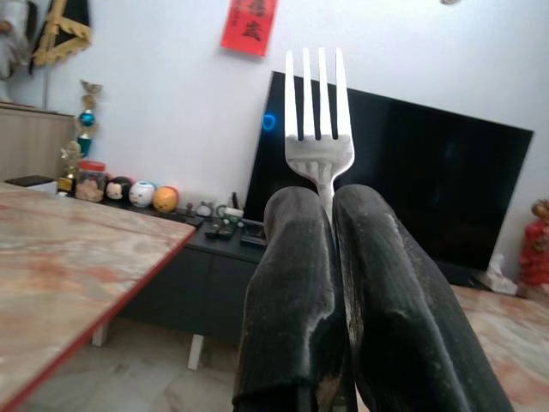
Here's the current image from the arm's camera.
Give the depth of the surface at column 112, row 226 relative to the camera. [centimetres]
Approximately 74.0 cm
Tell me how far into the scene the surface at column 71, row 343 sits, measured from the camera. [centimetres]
Approximately 35.0 cm
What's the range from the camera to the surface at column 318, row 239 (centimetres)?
Approximately 7.0 cm
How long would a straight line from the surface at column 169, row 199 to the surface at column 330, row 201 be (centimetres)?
Approximately 140.2 cm
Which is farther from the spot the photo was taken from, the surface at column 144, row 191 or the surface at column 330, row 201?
The surface at column 144, row 191
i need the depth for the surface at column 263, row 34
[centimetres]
Approximately 138.5 cm
